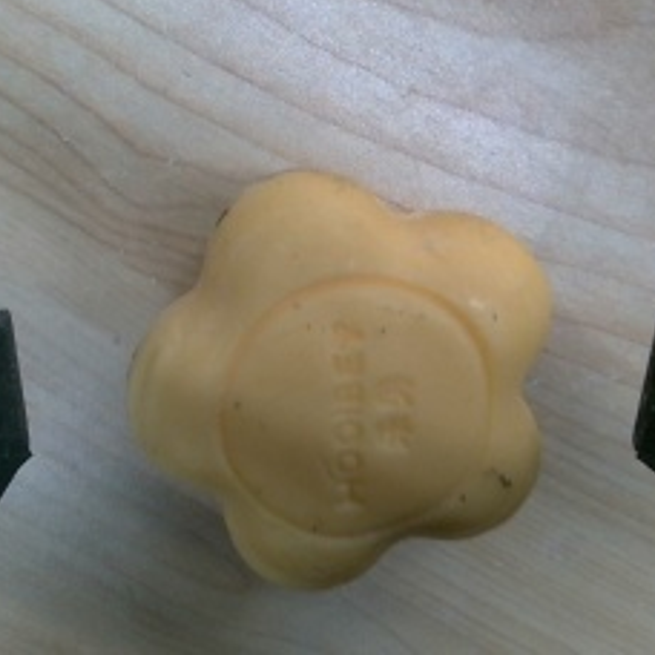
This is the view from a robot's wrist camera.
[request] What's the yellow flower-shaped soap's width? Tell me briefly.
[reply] Side to side, the width of the yellow flower-shaped soap is about 0.060 m.
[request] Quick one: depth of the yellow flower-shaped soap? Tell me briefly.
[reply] Measured from the camera, the yellow flower-shaped soap is 0.085 m away.
